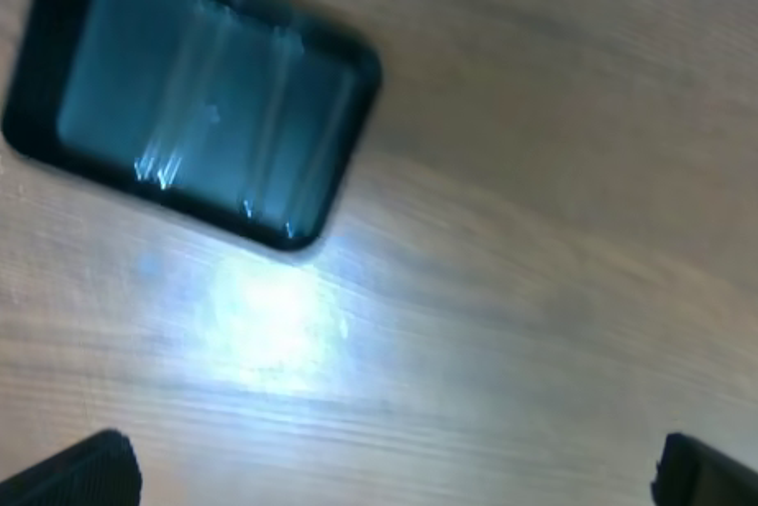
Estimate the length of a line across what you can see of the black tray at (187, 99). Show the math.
Physical span ≈ 19.6 cm
Opposite edges: (26, 32), (349, 152)
Span in pixels = sqrt((349 - 26)^2 + (152 - 32)^2) = 345 px
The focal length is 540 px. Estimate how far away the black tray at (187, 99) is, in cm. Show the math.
Distance from the camera = focal length * physical span / span in pixels = 540 * 19.6 / 345 = 30.7 cm
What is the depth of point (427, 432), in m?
0.396
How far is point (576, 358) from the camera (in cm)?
40.0
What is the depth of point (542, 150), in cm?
36.3
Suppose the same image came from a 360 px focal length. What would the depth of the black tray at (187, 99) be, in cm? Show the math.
Distance from the camera = focal length * physical span / span in pixels = 360 * 19.6 / 345 = 20.5 cm
